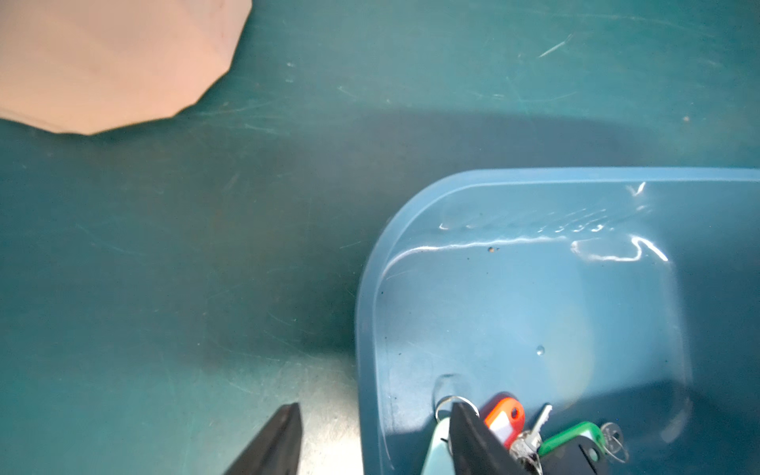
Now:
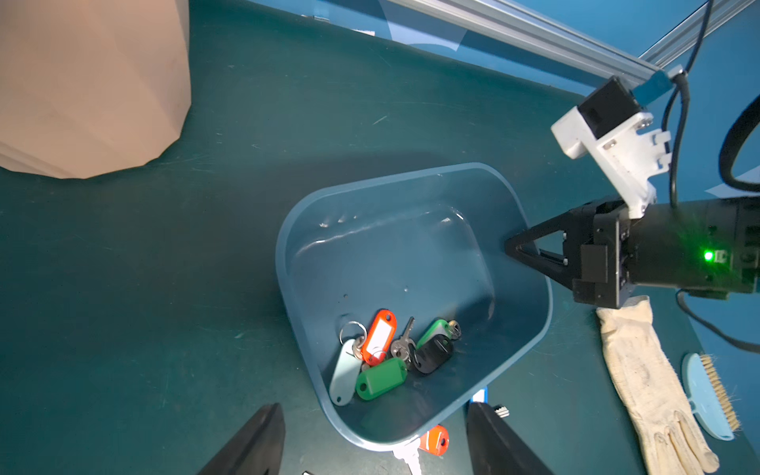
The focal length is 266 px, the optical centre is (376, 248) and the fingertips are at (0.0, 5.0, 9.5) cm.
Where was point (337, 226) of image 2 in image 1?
[461, 232]
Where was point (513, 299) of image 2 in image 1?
[728, 401]
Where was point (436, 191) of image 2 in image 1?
[629, 207]
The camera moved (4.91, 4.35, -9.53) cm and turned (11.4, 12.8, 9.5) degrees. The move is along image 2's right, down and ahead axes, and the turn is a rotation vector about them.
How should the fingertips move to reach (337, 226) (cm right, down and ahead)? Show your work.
Match in image 1: (461, 232)
Lens distortion: small
Corrected for the turn = (461, 232) rotated by (-11.4, -12.8, -9.5) degrees = (400, 276)
Parallax in x = 400 - 337 = 63 px
Pixels from centre = 400 - 376 = 24 px
Depth = (focal length * move right - pixels from centre * move ahead) / parallax = (266 * 4.91 - 24 * (-9.53)) / 63 = (1306.06 - (-228.72)) / 63 = 1534.78 / 63 = 24.4 cm
Right of the camera = (x - centre x) * depth / focal length = (337 - 376) * 24.4 / 266 = -3.6 cm
Down from the camera = (y - centre y) * depth / focal length = (226 - 248) * 24.4 / 266 = -2.0 cm
From the fingertips = (right, down, depth) - fingertips = (-3.6, -2.0, 24.4) - (0.0, 5.0, 9.5) = (-3.6, -7.0, 14.9) cm
Between the fingers? no
